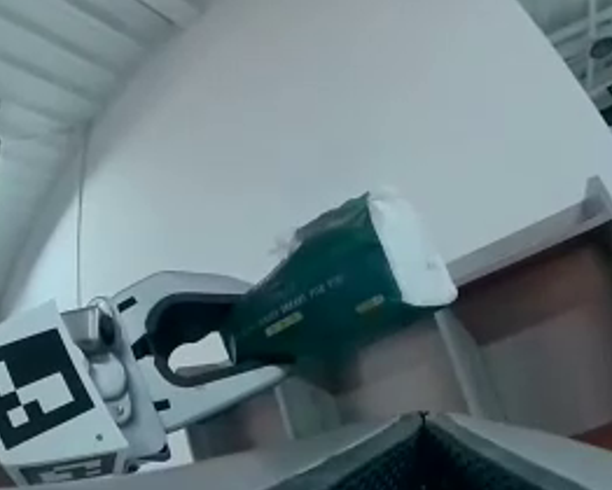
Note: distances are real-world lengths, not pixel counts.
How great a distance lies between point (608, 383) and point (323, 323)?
462 mm

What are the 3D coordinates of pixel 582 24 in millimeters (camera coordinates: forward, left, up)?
(1559, -1638, 1469)

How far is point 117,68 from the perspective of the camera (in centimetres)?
178.7

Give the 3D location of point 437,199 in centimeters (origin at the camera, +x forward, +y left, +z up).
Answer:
(58.6, -22.7, 8.2)

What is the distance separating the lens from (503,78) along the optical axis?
21.29 inches

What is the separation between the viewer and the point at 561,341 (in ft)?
1.377

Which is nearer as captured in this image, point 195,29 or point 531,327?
point 531,327

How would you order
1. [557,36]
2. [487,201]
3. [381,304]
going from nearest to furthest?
[381,304]
[487,201]
[557,36]

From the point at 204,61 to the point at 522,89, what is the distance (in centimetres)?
111.6

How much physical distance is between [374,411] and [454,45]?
0.742 metres

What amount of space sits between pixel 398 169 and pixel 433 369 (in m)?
0.377

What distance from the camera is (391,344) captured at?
24.11 inches

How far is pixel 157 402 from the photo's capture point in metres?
0.228

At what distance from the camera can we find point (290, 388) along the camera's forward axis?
599mm

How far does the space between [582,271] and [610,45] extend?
7.162 ft

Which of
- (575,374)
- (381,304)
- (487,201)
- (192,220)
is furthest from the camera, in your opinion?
(192,220)

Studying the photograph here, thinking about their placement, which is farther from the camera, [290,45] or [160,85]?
[160,85]

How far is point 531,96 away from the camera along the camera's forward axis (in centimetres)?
50.2

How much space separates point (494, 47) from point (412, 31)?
0.204m

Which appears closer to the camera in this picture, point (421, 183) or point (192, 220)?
point (421, 183)

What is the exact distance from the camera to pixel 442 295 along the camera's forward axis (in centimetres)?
22.1

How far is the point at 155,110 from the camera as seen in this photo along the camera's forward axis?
142.2cm

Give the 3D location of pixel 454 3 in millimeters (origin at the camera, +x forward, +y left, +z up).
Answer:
(637, -287, 538)
